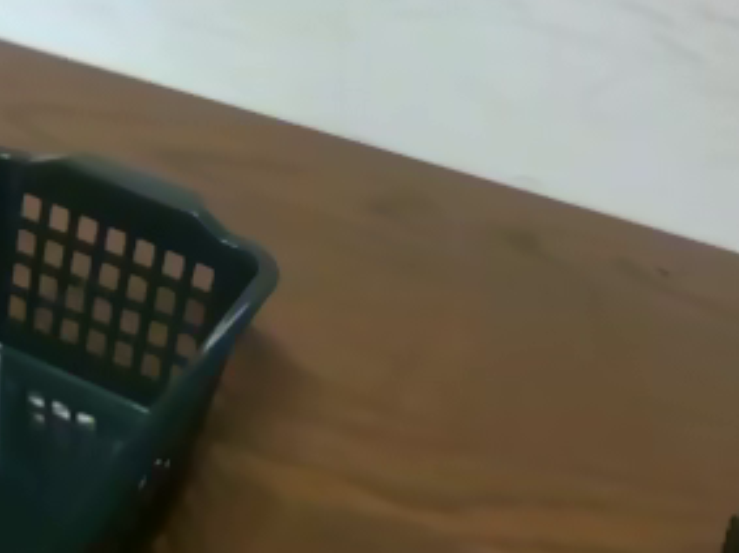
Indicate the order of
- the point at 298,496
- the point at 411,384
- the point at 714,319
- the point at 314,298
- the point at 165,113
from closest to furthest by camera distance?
the point at 298,496 < the point at 411,384 < the point at 314,298 < the point at 714,319 < the point at 165,113

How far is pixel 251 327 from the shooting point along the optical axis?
0.397m

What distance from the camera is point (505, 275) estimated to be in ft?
1.662

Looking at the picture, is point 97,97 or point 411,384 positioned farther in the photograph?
point 97,97

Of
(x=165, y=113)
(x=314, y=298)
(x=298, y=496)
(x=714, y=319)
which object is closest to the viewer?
(x=298, y=496)

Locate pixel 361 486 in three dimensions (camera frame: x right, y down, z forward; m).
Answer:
(-0.004, 0.082, 0.334)

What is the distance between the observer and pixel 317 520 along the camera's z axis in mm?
314

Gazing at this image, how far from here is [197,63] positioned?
58.9cm

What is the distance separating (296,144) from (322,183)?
0.167 ft

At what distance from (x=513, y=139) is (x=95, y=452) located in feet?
1.265

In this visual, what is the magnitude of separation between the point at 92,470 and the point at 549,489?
0.186m

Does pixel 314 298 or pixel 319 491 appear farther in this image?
pixel 314 298

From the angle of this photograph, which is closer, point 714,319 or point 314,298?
point 314,298

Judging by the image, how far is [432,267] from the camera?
48.9 cm

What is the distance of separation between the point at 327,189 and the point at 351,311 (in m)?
0.128

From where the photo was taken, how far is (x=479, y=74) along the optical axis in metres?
0.573

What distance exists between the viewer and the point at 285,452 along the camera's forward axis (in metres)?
0.337

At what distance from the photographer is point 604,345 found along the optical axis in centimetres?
46.9

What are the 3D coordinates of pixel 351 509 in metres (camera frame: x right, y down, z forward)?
(-0.007, 0.088, 0.322)

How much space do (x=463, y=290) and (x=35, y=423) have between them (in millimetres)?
246

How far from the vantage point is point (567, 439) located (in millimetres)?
393

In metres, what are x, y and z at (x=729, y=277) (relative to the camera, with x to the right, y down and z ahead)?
(0.242, 0.001, 0.588)

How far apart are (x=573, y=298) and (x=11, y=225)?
0.317 meters
